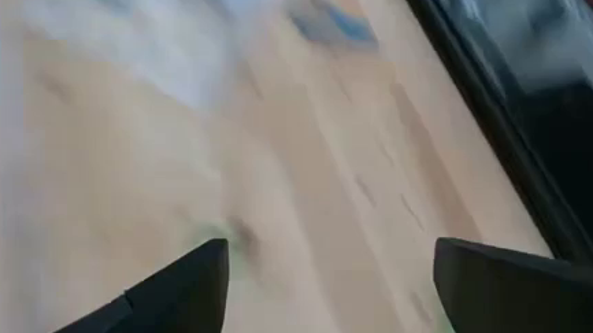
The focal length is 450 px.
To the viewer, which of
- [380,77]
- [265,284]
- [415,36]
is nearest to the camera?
[265,284]

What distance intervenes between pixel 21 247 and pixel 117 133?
92mm

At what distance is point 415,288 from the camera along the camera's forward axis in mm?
297

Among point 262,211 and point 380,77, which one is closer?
point 262,211

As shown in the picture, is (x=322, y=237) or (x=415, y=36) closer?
(x=322, y=237)

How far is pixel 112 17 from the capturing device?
0.343m

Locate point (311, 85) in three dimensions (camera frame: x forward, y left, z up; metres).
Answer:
(0.357, -0.012, 0.064)

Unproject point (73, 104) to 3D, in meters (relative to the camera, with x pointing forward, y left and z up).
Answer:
(0.301, 0.153, 0.042)

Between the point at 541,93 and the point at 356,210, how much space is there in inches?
18.30

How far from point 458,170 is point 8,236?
31.4 centimetres

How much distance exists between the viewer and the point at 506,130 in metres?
0.364

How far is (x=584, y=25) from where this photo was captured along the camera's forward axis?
1.115 metres

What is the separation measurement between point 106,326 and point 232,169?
0.813 ft

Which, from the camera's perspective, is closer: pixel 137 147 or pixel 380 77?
pixel 137 147

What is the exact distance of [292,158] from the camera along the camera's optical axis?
0.322 meters

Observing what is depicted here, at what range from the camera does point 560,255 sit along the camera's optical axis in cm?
33.2

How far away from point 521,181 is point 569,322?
1.049ft

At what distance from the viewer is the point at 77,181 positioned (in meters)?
0.277

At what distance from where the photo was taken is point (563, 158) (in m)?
0.588

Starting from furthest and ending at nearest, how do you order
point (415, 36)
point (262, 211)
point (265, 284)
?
point (415, 36)
point (262, 211)
point (265, 284)

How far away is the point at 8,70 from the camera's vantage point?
0.301 m

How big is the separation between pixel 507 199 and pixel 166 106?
0.890ft

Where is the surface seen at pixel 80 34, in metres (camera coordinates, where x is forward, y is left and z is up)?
(0.328, 0.161, 0.098)
